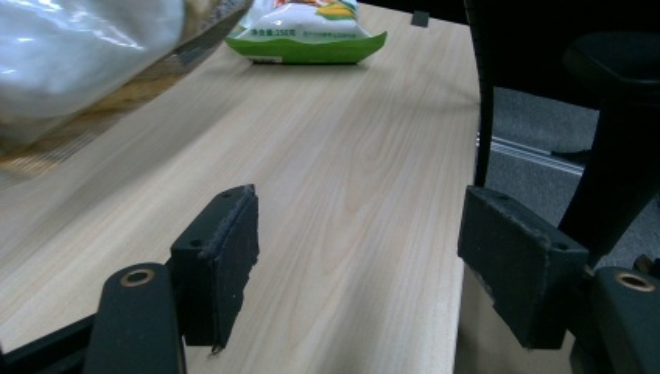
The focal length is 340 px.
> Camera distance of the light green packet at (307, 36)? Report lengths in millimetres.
It's 294 millimetres away.
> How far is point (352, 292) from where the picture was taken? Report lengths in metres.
Maybe 0.17 metres.
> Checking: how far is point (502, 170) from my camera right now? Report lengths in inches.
I'd estimate 45 inches.
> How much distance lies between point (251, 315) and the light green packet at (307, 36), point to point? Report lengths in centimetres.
~24 centimetres
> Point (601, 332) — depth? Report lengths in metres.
Looks like 0.06 metres.
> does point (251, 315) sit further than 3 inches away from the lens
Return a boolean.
True
